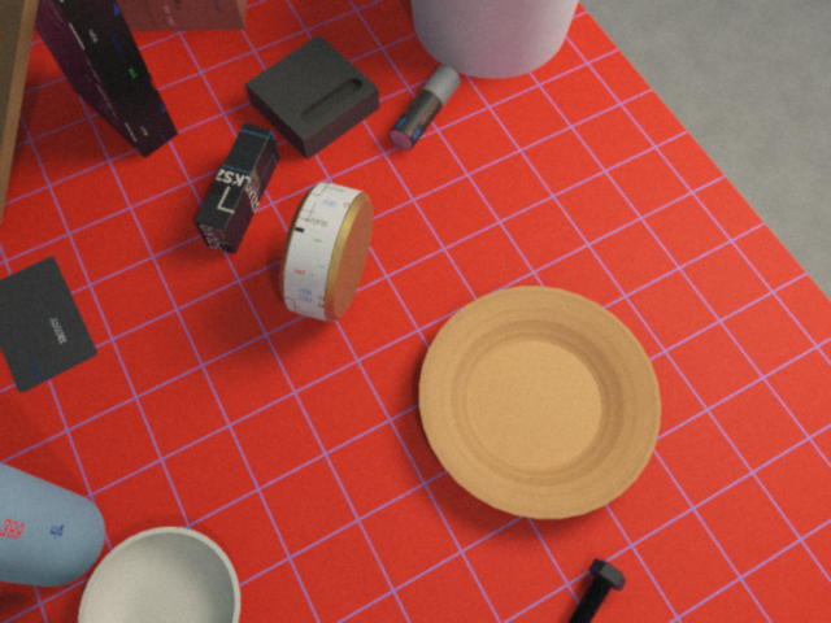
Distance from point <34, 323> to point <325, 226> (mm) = 221
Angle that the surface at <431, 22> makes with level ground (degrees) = 86
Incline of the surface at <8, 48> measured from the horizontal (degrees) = 52
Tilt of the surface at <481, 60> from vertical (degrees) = 4
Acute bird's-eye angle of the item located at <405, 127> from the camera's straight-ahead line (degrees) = 31
